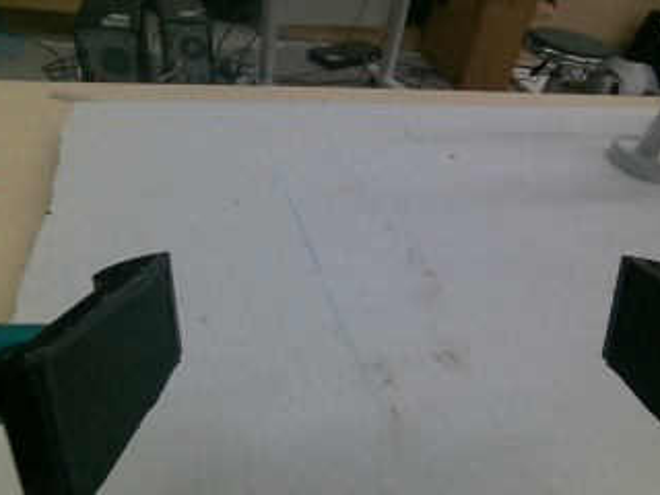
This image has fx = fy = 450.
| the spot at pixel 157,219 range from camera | 24.7 centimeters |
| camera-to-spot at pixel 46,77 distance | 174.4 centimeters |
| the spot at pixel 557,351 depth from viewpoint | 21.5 centimeters |
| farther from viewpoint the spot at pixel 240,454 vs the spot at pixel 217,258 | the spot at pixel 217,258 |
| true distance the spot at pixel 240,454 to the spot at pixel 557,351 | 15.6 centimeters |
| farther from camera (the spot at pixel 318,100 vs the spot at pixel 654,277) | the spot at pixel 318,100 |
